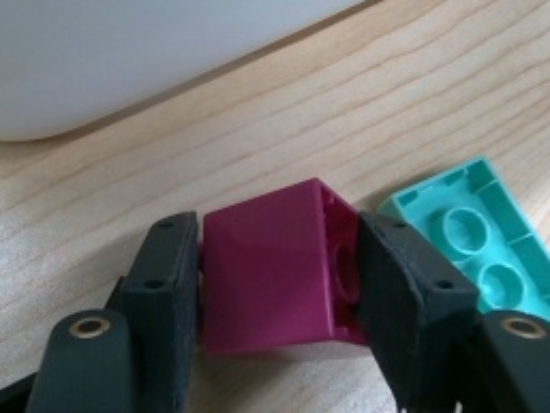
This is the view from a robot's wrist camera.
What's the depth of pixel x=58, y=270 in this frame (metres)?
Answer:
around 0.106 metres
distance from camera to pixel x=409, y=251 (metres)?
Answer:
around 0.084 metres
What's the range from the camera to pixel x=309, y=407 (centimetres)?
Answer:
around 10.9 centimetres
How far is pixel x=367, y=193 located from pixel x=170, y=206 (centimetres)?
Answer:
around 5.5 centimetres
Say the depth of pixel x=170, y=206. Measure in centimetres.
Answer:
around 11.8 centimetres
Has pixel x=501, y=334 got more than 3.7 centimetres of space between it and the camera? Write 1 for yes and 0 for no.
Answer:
1
